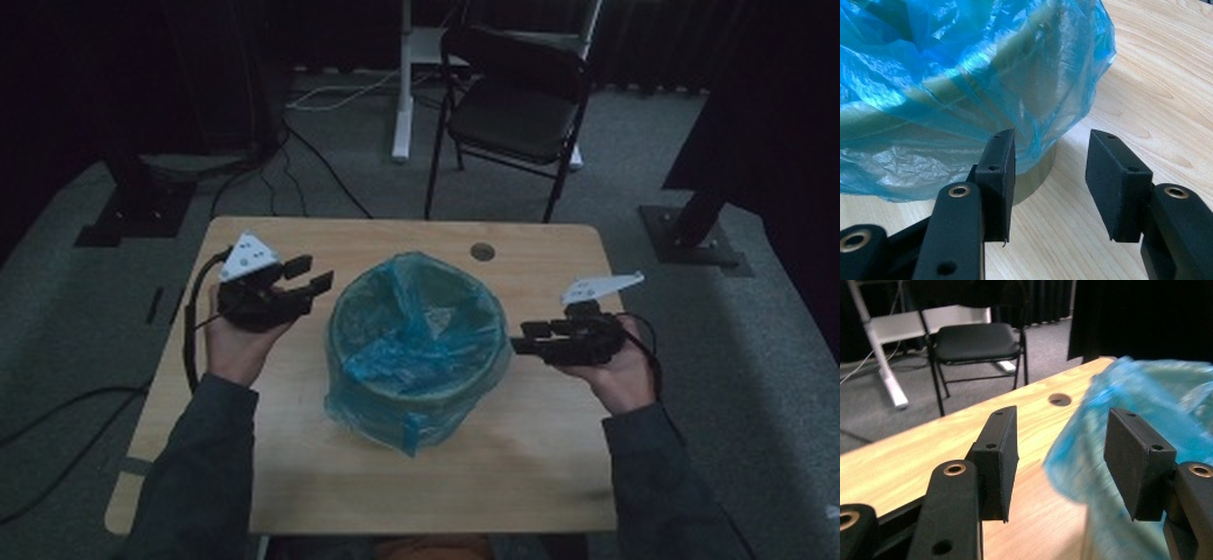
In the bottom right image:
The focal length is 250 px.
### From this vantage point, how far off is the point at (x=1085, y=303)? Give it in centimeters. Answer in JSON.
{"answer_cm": 137.9}

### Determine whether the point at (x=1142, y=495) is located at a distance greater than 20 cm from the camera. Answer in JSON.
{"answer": false}

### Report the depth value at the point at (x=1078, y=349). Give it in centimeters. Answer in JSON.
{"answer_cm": 156.4}

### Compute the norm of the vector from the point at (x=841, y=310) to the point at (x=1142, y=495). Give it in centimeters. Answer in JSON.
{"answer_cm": 212.2}

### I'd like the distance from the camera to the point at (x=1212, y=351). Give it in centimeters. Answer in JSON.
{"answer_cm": 107.3}

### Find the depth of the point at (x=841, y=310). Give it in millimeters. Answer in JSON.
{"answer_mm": 1663}

